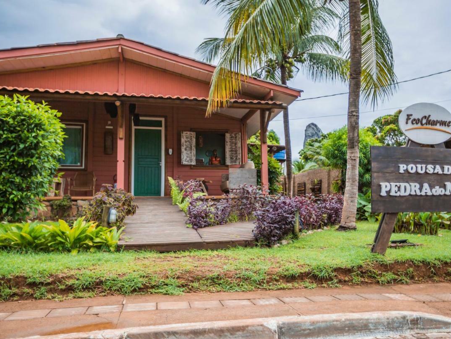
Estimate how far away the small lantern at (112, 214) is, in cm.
673.4
